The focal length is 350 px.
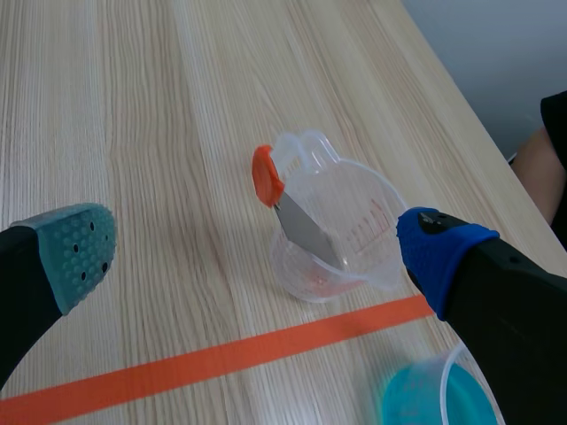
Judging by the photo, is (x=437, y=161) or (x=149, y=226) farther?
(x=437, y=161)

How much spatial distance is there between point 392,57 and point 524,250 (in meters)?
0.315

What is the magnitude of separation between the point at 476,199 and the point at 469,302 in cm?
36.9

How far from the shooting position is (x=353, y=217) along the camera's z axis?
29.2 centimetres

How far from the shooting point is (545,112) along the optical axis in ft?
1.805

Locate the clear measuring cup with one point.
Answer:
(354, 222)

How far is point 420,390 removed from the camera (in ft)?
0.716

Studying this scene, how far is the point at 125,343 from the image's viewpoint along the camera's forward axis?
9.10 inches

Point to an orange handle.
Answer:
(267, 173)

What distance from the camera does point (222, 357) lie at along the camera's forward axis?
24.4 cm

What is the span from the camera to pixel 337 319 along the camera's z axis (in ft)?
0.930

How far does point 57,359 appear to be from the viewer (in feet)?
0.707

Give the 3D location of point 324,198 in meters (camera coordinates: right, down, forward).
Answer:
(0.029, -0.010, 0.285)

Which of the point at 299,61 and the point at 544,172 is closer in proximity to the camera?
the point at 299,61

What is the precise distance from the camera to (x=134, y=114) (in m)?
0.323

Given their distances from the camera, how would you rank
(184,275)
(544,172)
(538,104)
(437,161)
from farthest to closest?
(538,104) > (544,172) > (437,161) > (184,275)

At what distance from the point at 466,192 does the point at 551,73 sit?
485 mm

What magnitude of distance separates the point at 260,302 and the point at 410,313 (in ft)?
0.445

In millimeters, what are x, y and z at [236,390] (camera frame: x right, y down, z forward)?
(-36, 123, 236)
